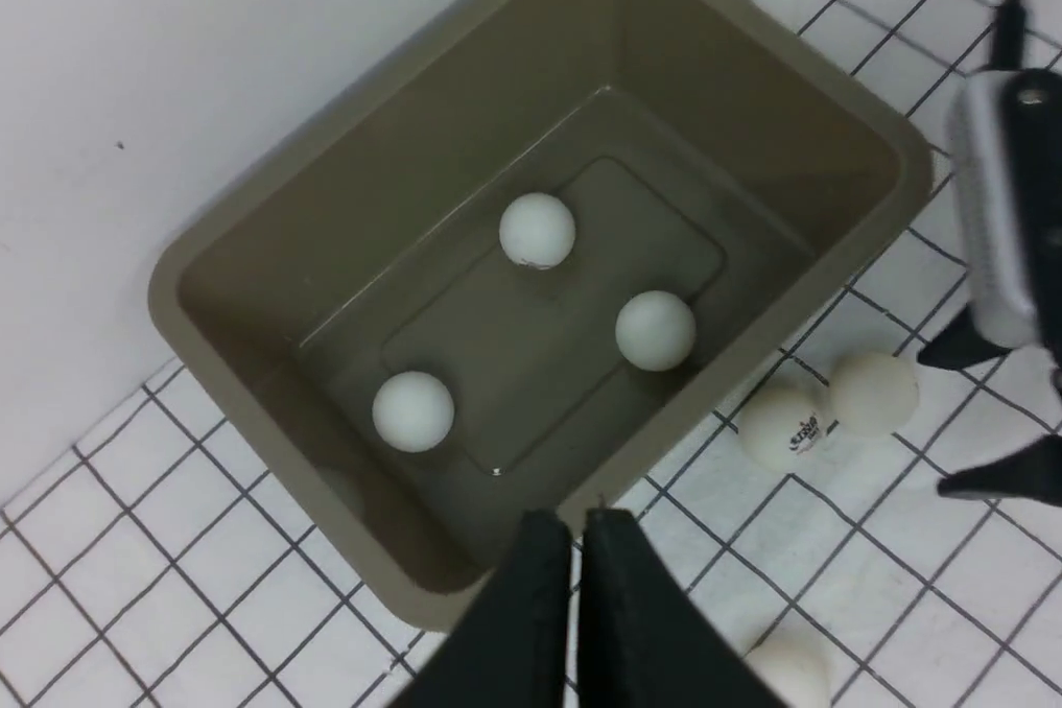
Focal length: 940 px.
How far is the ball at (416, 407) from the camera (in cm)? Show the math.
Real span ≈ 3.9 cm
Opposite edges: (384, 440), (442, 383)
Span in the image = √((442 − 384)² + (440 − 383)²) = 81 px
Depth = focal length × real span / span in the image = 940 × 3.9 / 81 = 45.3 cm
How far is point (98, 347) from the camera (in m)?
0.469
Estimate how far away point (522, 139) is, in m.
0.527
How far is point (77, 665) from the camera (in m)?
0.461
